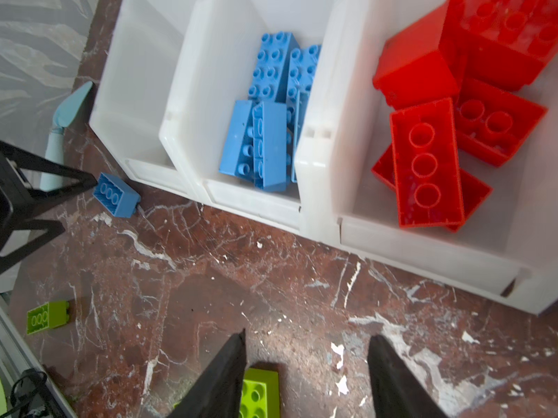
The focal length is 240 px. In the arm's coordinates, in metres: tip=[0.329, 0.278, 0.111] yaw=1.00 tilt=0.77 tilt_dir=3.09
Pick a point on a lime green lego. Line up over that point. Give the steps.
Lime green lego: at (50, 315)
Spot straight below the gripper: (356, 301)
Gap right in the picture: about -0.419 m
Gap up in the picture: about -0.043 m
Picture right, in the arm's axes = (cos(yaw), sin(yaw)) = (cos(1.00), sin(1.00)) = (0.540, 0.841)
Picture up, in the arm's axes = (-sin(yaw), cos(yaw)) = (-0.841, 0.540)
Move = gap right * picture right + gap up * picture up = -0.419 * (0.540, 0.841) + (-0.043) * (-0.841, 0.540) = (-0.190, -0.376) m
Goal = tip + move = (0.329, 0.278) + (-0.190, -0.376) = (0.139, -0.098) m
Length of the move = sqrt((-0.190)^2 + (-0.376)^2) = 0.421 m
Lined up before moving (within 0.02 m)? 0.421 >= 0.02, so no
